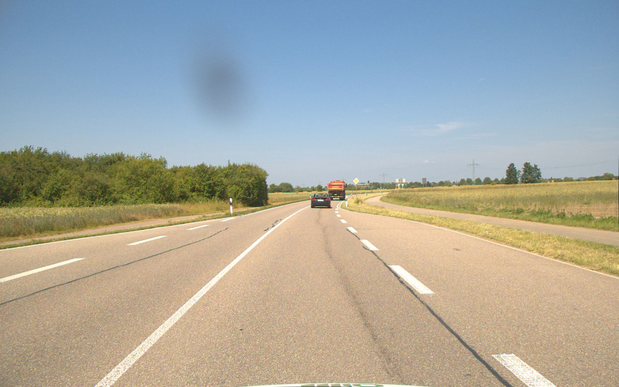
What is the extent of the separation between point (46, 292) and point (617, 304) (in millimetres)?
8304

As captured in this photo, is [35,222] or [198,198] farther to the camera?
[198,198]

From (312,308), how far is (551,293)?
384cm

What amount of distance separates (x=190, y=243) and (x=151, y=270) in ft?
16.1

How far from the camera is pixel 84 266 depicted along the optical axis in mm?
10414

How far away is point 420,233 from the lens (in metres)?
18.9

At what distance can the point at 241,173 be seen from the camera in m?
71.5

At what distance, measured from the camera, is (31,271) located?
385 inches

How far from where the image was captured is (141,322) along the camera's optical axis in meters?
6.13

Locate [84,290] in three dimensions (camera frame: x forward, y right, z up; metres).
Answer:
(8.03, -3.55, -1.47)

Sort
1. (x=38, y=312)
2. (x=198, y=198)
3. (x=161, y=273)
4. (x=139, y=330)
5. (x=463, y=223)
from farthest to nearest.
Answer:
1. (x=198, y=198)
2. (x=463, y=223)
3. (x=161, y=273)
4. (x=38, y=312)
5. (x=139, y=330)

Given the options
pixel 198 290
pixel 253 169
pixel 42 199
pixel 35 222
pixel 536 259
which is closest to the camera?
pixel 198 290

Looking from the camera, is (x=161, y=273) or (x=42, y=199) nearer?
(x=161, y=273)

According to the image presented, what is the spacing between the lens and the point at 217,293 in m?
7.81

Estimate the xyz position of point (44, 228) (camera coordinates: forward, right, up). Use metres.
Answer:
(28.51, -14.80, -1.97)

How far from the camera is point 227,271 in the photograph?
32.9ft

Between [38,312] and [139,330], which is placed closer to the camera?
[139,330]

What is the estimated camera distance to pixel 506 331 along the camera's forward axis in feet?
19.3

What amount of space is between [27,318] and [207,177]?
57322mm

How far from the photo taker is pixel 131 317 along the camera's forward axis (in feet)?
20.6

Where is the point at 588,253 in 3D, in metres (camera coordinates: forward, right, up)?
(13.52, 7.10, -1.56)

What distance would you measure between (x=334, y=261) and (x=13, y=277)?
620 centimetres

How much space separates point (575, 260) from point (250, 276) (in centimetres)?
744
